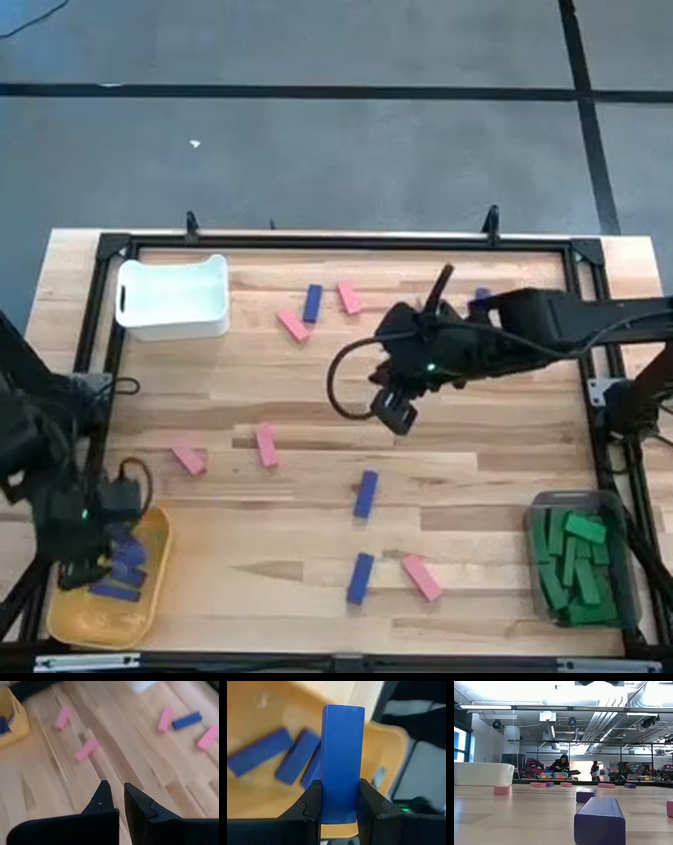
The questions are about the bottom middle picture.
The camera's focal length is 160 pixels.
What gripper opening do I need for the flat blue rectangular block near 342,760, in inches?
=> approximately 0.9 inches
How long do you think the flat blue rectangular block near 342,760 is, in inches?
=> approximately 2.6 inches
